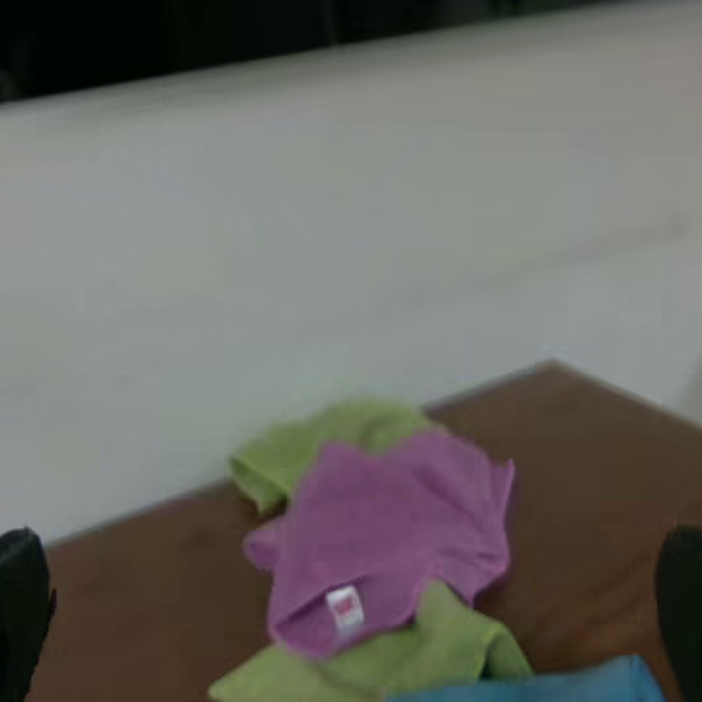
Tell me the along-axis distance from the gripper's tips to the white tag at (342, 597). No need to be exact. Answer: Approx. 215 mm.
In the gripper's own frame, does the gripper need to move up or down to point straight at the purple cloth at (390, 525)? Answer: In the end effector's frame, the vertical direction toward the purple cloth at (390, 525) is down.
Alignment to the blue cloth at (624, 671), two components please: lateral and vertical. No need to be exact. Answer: The move is 130 mm to the right and 186 mm down.
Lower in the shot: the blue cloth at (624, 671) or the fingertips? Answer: The blue cloth at (624, 671) is lower in the shot.
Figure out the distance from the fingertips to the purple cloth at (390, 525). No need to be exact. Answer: It's 340 mm.
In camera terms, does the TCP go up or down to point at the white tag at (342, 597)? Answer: Nudge it down.
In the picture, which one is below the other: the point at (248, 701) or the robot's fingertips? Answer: The point at (248, 701) appears below the robot's fingertips in the picture.
